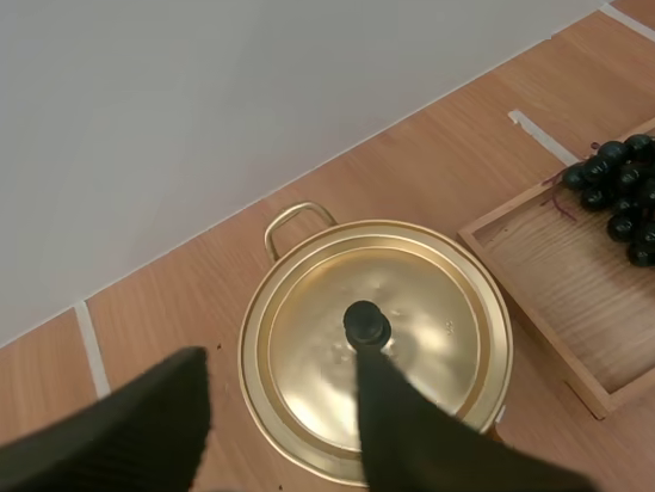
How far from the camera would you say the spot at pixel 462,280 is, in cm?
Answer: 30.0
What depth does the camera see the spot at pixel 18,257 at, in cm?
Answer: 37.4
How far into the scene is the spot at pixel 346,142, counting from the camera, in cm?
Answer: 46.0
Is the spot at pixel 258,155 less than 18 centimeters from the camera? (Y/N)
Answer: N
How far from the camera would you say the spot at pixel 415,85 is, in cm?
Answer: 44.6
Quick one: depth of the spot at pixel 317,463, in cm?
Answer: 26.1
